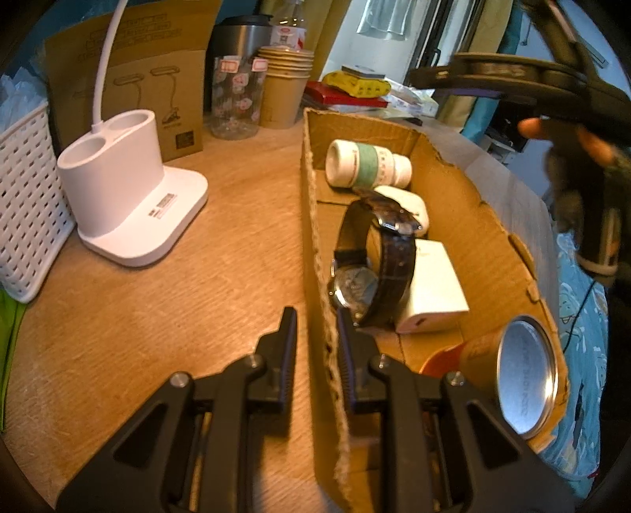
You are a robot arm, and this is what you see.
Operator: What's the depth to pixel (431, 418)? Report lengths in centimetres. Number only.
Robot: 6.0
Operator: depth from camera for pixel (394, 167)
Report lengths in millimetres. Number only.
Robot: 202
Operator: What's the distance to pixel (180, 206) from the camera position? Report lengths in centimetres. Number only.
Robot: 15.8
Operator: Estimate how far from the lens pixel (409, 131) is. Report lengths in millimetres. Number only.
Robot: 208
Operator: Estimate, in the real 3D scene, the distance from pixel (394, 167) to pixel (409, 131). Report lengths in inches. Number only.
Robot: 2.0
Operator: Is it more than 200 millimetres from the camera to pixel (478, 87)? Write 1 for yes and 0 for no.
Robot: 0
